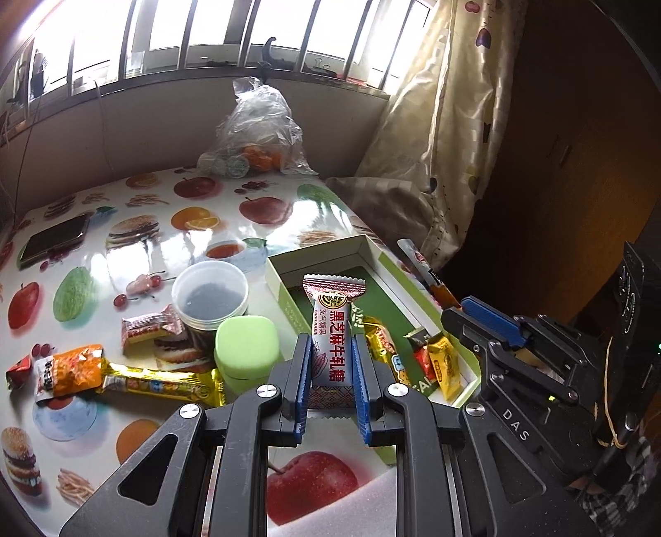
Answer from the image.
the surface at (x=156, y=322) → the surface at (x=204, y=193) length - 0.279 meters
the surface at (x=204, y=193) depth (from camera) - 0.400 meters
depth at the surface at (x=156, y=322) - 0.206 meters
the surface at (x=425, y=171) camera depth - 0.637 meters
farther object (the surface at (x=329, y=397) | the surface at (x=171, y=181)) - the surface at (x=171, y=181)
estimated depth of the surface at (x=126, y=210) - 0.324 meters
range to the surface at (x=293, y=176) - 0.506 meters
